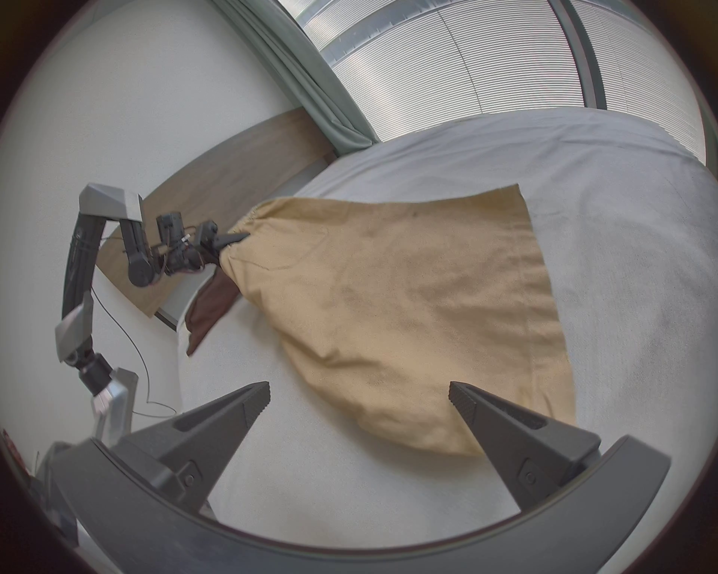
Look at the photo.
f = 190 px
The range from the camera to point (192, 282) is 72.6 centimetres.
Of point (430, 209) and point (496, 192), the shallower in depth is point (496, 192).
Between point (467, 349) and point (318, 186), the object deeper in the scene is point (318, 186).
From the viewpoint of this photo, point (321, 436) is 12.9 centimetres away.
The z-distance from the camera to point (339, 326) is 16.5 centimetres.
